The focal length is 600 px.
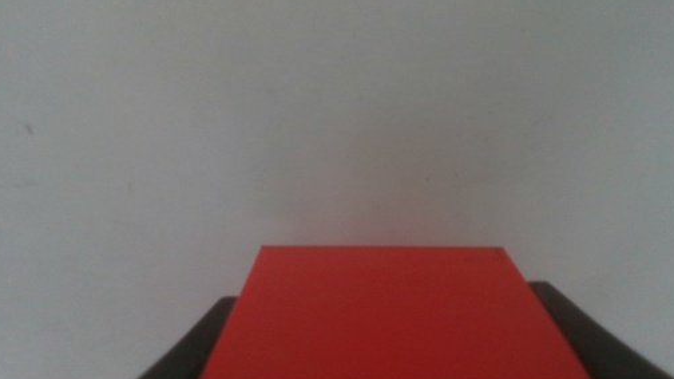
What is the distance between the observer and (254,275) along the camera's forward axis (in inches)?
4.81

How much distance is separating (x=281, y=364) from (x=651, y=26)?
0.413ft

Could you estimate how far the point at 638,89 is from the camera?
0.15 meters

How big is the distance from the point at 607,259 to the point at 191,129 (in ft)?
0.37

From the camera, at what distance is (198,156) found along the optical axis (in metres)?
0.14

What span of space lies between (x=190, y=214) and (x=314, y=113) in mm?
38

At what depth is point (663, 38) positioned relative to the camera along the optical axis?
0.494 feet

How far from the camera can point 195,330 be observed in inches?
4.07

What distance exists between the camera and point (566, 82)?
0.15 meters

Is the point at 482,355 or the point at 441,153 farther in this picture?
the point at 441,153

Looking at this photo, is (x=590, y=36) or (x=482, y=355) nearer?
(x=482, y=355)

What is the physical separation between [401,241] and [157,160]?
0.06 metres

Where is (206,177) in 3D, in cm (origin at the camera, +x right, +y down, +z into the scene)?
(-3.0, -0.3, 14.4)

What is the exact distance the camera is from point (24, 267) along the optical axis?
14.5cm

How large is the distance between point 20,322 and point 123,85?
61mm

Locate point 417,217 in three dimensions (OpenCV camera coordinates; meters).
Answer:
(0.020, 0.007, 0.150)

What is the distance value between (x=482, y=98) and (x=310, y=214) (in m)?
0.05

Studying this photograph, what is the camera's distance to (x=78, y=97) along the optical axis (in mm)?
138

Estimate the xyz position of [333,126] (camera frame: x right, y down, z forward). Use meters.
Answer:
(-0.001, -0.015, 0.144)

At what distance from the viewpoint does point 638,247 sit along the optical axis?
0.521ft

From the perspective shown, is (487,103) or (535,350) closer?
(535,350)
